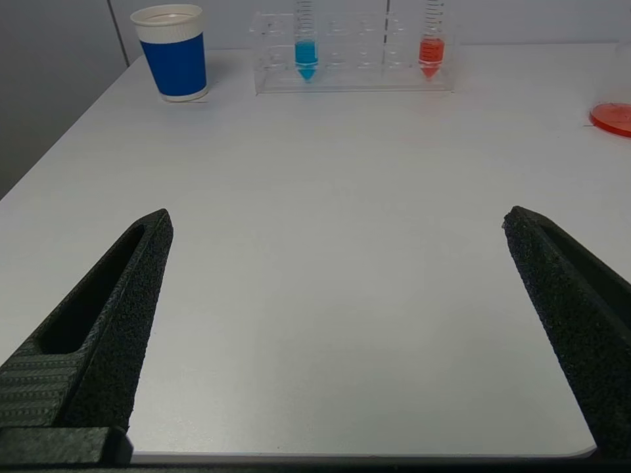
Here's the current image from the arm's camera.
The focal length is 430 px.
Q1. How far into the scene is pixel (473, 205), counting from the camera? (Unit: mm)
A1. Estimated at 343 millimeters.

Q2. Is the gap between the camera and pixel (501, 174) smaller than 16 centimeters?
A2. no

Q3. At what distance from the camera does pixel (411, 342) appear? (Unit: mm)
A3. The camera is 248 millimeters from pixel (411, 342).

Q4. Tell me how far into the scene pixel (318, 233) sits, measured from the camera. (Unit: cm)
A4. Somewhere near 32 centimeters.

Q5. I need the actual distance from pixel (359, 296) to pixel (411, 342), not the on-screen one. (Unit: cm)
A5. approx 4 centimeters

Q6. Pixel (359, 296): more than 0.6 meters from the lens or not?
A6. no

